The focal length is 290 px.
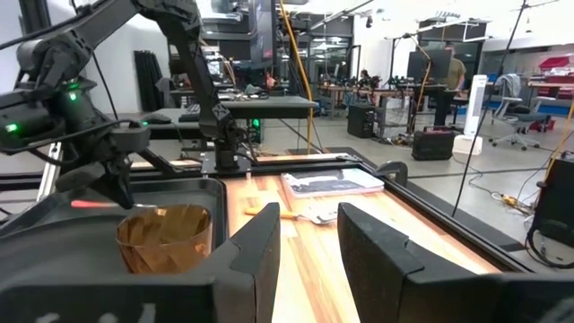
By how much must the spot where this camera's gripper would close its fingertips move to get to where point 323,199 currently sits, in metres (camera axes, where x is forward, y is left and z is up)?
(0.506, -0.070, -0.059)

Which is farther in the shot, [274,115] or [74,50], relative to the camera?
[274,115]

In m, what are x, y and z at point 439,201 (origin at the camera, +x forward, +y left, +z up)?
(2.625, -1.409, -0.349)

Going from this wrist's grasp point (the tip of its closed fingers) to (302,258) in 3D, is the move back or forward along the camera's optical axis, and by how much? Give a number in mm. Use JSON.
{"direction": "forward", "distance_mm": 298}

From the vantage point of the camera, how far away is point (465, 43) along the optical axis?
520.2cm

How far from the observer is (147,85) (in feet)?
15.71

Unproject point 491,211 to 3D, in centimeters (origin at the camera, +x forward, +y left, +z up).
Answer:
(248.5, -178.2, -41.7)

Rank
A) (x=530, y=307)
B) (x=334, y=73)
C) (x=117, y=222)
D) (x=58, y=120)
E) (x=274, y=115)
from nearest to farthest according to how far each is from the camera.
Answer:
1. (x=530, y=307)
2. (x=58, y=120)
3. (x=117, y=222)
4. (x=274, y=115)
5. (x=334, y=73)

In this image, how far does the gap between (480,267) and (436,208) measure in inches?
6.02

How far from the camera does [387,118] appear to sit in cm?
476.9

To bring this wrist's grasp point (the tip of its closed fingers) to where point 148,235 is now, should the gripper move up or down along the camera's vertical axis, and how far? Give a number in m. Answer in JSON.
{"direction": "down", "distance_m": 0.058}

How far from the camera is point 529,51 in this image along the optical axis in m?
5.08

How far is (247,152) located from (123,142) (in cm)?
44.4

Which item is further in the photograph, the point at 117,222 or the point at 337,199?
the point at 337,199

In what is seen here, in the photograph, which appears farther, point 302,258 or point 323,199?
point 323,199

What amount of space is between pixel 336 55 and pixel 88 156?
556.0 centimetres

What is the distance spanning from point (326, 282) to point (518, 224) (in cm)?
264.1

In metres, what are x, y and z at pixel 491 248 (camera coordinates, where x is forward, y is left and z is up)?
(0.411, -0.296, -0.122)

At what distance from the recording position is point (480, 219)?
2354mm

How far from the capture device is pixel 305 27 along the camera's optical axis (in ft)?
16.78

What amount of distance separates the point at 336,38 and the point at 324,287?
5662 millimetres

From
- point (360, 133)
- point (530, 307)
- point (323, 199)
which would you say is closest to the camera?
point (530, 307)

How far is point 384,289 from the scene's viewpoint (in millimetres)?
72

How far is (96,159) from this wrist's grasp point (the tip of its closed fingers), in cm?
40.7

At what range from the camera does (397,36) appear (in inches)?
206.43

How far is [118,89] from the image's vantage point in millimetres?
4784

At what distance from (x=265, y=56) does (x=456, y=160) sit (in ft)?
12.16
